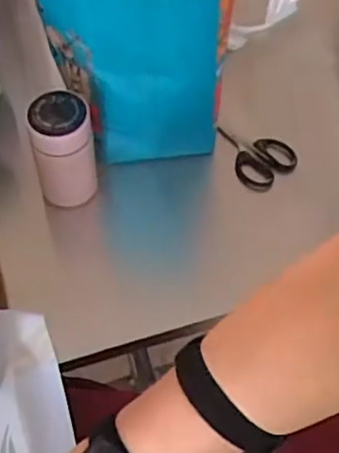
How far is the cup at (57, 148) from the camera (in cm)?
70.2
